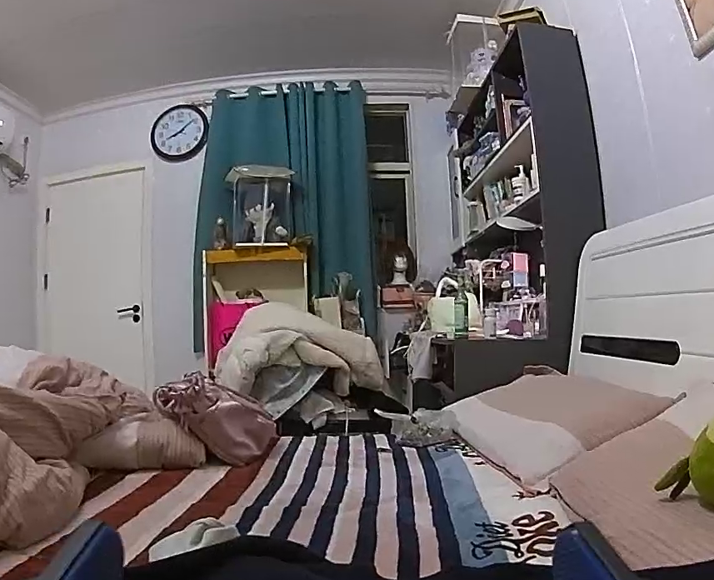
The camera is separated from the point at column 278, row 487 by 100 cm.
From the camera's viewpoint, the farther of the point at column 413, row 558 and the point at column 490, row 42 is the point at column 490, row 42.
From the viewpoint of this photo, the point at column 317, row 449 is 131 cm away.
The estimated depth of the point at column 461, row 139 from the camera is 289 cm.
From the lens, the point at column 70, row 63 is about 268 cm away.
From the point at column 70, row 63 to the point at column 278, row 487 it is 303 cm.
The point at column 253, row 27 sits 269 cm from the camera.
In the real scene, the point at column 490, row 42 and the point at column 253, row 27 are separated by 132 cm, point to point.
